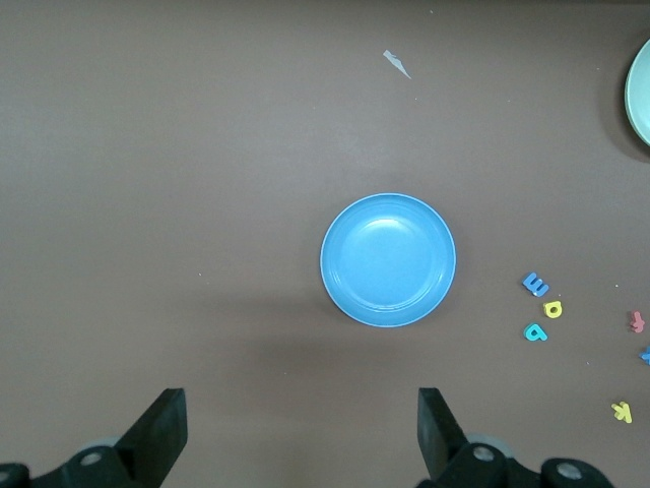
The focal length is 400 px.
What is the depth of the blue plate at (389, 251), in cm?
58.2
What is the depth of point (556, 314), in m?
0.603
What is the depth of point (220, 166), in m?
0.587
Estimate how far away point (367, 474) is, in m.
0.626
